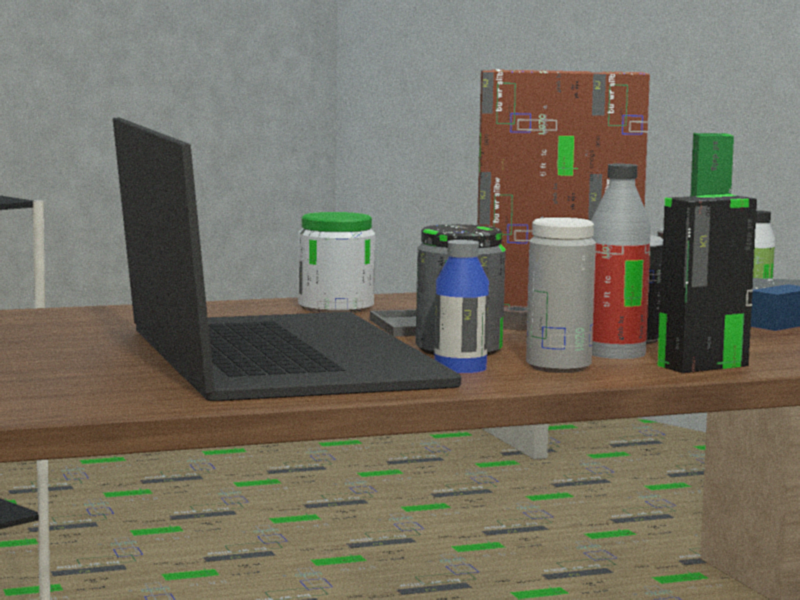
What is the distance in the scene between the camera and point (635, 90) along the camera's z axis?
6.335 ft

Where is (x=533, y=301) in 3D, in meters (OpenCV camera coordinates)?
(0.129, 0.001, 1.704)

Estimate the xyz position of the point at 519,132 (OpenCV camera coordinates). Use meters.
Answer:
(0.132, -0.185, 1.939)

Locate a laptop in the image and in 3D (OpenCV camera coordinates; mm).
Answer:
(237, 341), at (-163, 42, 1769)

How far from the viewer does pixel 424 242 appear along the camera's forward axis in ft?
5.828

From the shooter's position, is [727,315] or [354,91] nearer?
[727,315]

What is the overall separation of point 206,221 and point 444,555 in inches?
86.75

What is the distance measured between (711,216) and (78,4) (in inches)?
162.72

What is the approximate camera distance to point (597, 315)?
70.22 inches

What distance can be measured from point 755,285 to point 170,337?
771 mm

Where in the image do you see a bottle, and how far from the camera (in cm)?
(462, 310), 168.8 cm

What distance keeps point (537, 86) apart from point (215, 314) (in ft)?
1.456

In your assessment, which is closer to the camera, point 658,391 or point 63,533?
point 658,391

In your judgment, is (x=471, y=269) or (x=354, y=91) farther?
(x=354, y=91)

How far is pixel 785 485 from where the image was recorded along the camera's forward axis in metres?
3.778

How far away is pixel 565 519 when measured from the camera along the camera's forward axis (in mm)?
4447

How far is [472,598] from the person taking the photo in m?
3.840

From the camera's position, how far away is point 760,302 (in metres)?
1.962

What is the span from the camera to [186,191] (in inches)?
59.73
